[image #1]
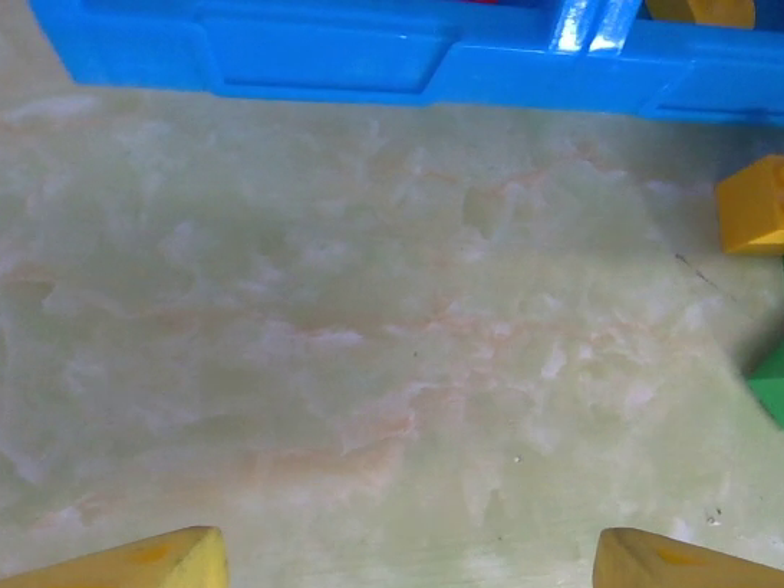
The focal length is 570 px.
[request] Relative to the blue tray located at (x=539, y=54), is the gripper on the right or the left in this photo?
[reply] Left.
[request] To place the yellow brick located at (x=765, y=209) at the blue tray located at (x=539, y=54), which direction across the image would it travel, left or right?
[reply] Left.
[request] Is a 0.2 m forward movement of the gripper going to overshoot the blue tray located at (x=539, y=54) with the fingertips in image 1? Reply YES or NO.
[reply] YES.
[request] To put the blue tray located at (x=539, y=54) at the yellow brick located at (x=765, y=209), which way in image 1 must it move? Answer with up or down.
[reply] Down.
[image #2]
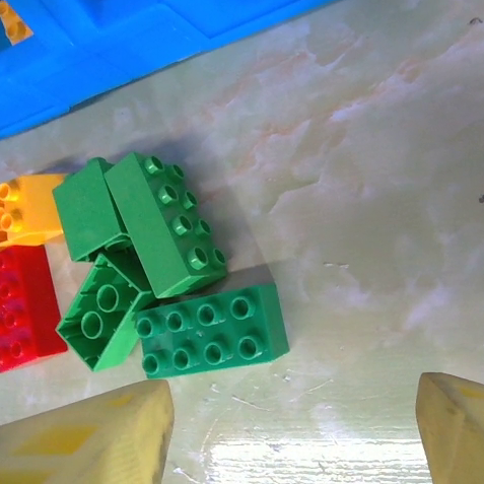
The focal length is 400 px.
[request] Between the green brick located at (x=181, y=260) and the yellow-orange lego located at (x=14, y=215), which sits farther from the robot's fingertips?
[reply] The yellow-orange lego.
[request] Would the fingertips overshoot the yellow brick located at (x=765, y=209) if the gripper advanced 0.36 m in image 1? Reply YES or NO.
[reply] YES.
